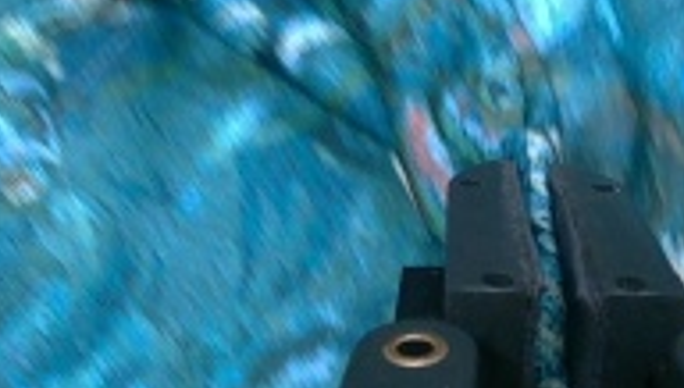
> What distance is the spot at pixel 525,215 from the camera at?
8.7 centimeters.
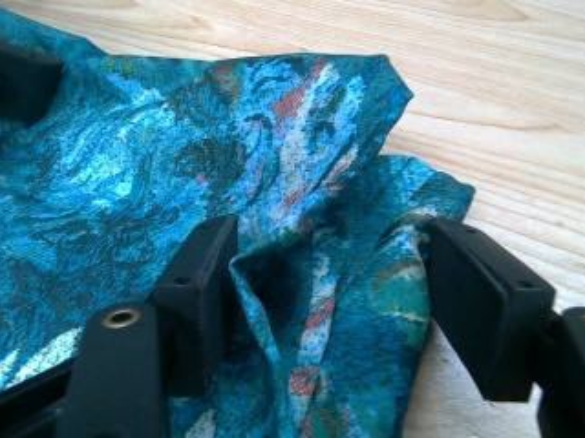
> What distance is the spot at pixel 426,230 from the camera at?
9.2 centimeters.
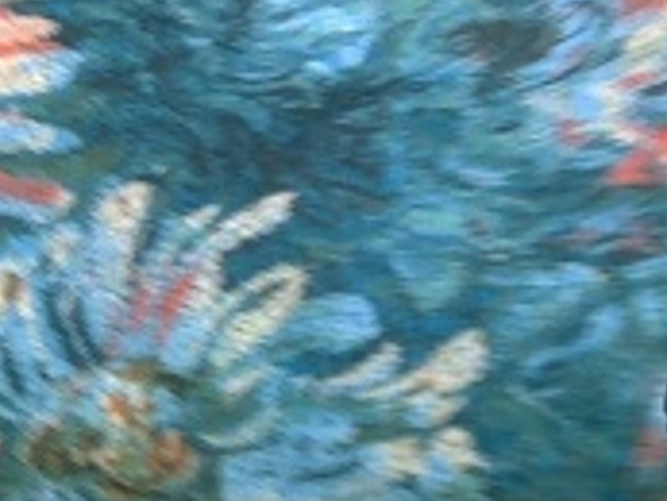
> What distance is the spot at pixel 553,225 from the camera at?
15.8 centimeters.
